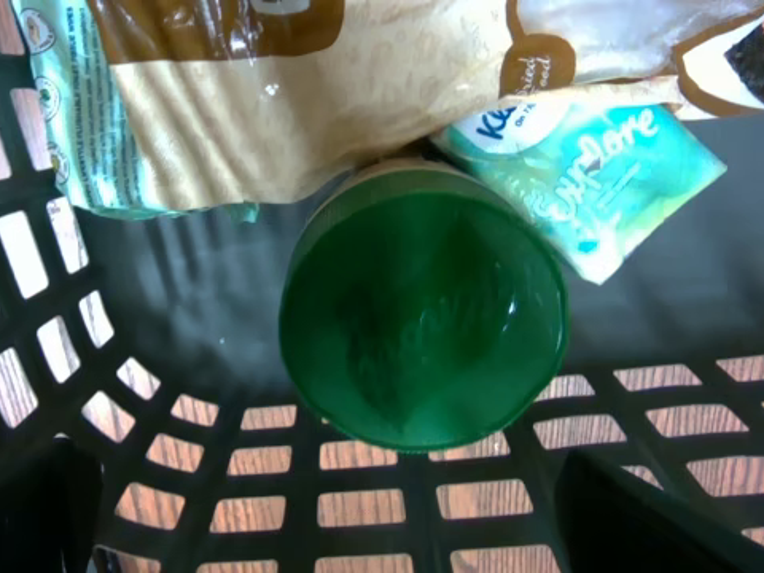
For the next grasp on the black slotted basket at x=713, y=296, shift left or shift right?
right
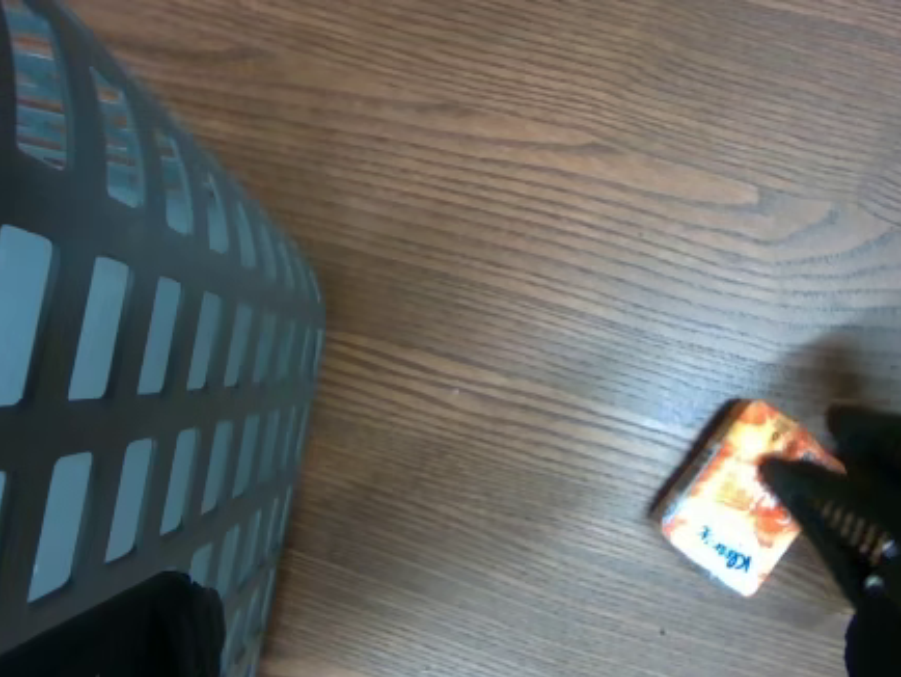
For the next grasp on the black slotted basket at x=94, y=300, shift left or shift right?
left
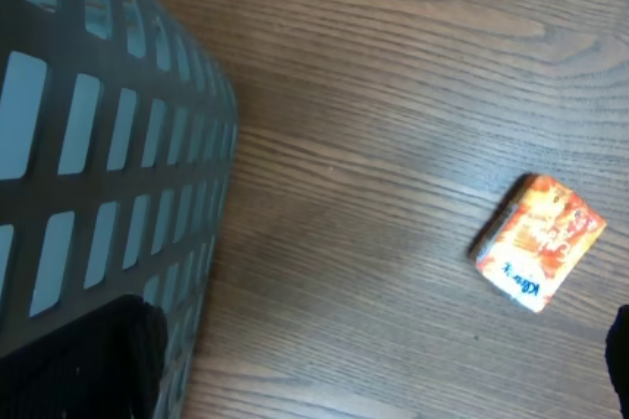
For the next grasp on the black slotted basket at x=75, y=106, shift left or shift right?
left
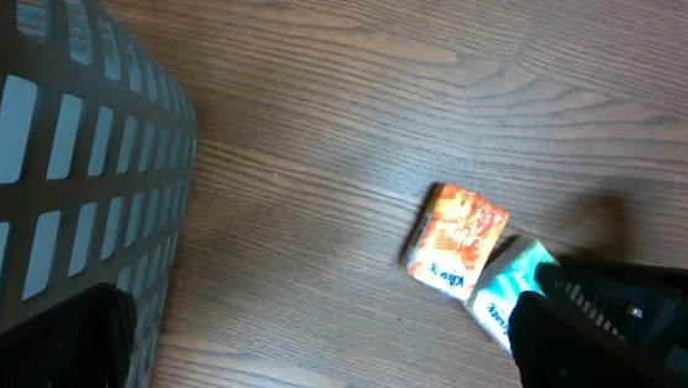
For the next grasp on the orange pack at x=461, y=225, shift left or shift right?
right
